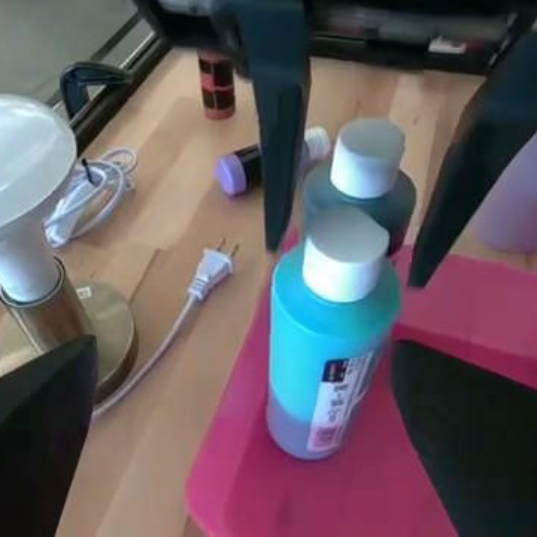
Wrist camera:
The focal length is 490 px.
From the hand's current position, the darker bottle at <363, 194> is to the right.
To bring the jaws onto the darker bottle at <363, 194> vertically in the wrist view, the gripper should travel 17mm up.
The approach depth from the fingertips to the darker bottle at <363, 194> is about 105mm.
